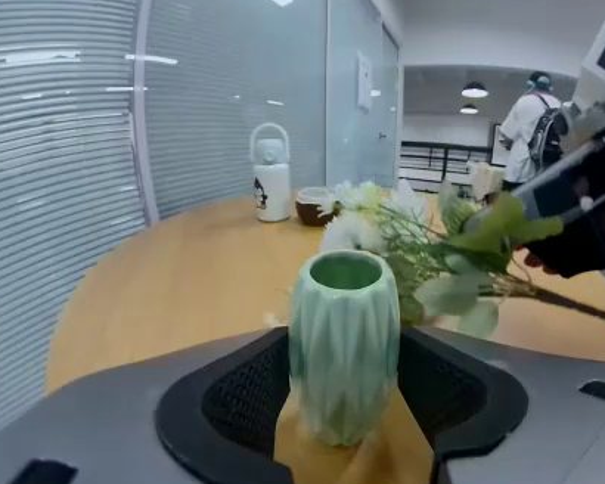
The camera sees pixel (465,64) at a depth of 74.8 inches.
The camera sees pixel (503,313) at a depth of 7.2 inches.
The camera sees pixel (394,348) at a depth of 3.2 inches.
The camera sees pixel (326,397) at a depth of 3.4 inches.
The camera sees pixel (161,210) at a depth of 27.4 inches.
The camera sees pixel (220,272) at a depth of 12.8 inches.
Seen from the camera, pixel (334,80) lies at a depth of 49.5 inches.
